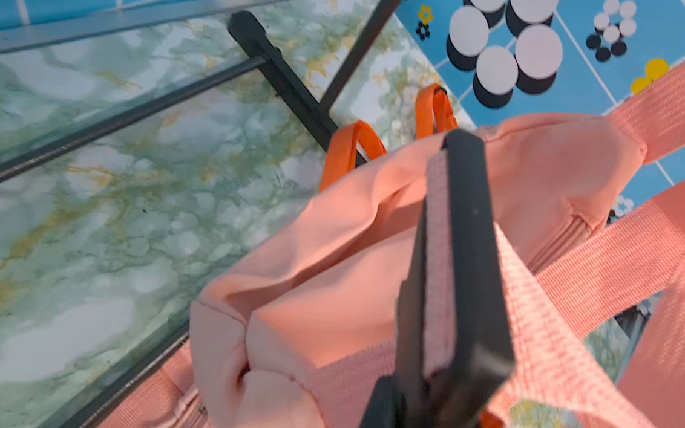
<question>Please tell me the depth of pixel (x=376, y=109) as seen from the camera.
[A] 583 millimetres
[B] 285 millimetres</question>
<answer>[A] 583 millimetres</answer>
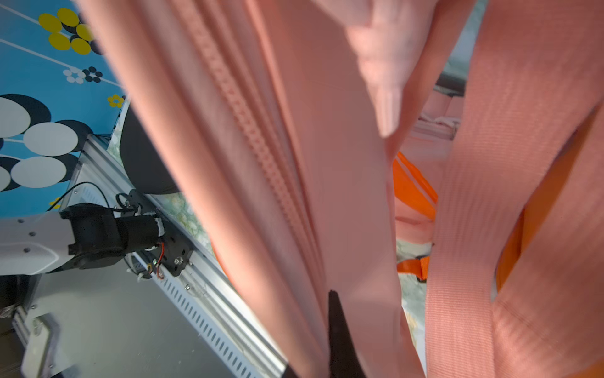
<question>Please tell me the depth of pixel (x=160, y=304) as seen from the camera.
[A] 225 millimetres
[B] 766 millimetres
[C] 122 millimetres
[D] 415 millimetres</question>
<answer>[D] 415 millimetres</answer>
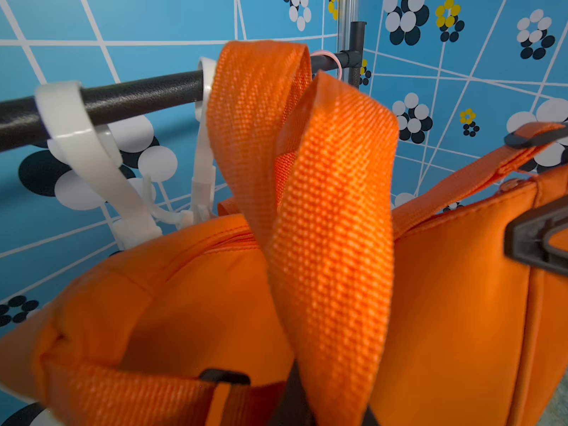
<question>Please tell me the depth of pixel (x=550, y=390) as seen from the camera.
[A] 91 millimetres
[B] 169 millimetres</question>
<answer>[A] 91 millimetres</answer>
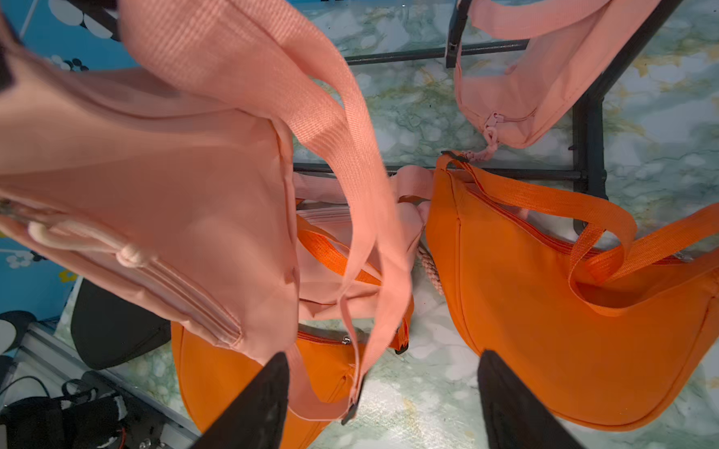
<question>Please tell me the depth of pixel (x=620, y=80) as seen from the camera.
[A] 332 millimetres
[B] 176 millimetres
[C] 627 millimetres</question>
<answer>[A] 332 millimetres</answer>
